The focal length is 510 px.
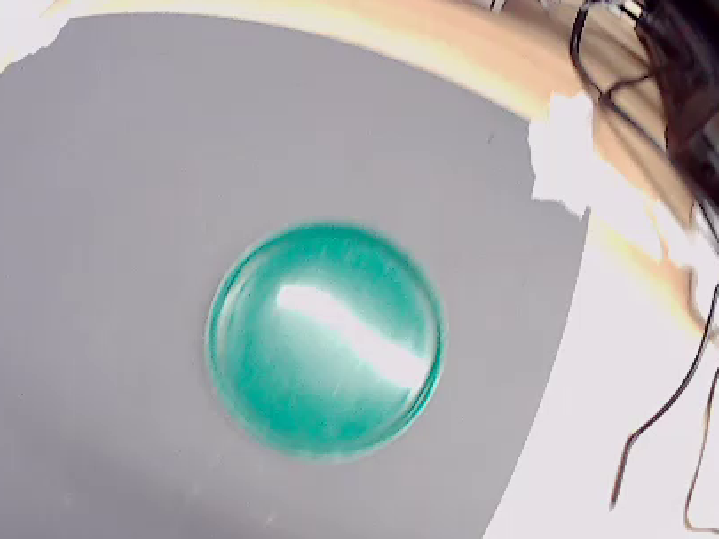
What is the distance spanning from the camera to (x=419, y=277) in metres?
0.190

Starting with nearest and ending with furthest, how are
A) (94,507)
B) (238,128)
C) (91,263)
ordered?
(94,507) → (91,263) → (238,128)

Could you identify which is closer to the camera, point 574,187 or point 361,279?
point 361,279

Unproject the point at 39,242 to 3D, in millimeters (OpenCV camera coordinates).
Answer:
(-144, -20, 185)

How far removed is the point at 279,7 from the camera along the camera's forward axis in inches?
9.19

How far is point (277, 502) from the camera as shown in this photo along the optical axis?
0.551 ft

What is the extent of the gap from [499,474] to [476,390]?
3.6cm

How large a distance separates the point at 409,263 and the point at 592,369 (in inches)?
3.76

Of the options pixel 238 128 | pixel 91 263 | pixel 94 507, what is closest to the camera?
pixel 94 507

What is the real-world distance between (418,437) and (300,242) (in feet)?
0.279

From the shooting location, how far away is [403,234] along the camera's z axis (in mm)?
199

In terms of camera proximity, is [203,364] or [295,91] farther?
[295,91]

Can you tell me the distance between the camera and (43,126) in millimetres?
203

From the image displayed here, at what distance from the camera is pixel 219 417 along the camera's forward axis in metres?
0.174

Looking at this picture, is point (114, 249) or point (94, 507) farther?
point (114, 249)

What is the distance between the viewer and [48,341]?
0.174 meters

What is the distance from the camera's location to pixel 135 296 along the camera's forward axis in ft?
0.600

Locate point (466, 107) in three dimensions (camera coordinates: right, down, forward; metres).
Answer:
(0.053, -0.081, 0.222)

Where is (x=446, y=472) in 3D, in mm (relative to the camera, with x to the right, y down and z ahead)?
(34, 76, 177)

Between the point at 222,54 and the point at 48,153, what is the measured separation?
0.103 meters

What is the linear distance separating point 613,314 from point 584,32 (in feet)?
0.746

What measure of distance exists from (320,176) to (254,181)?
0.027m

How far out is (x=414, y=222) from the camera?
7.93 inches
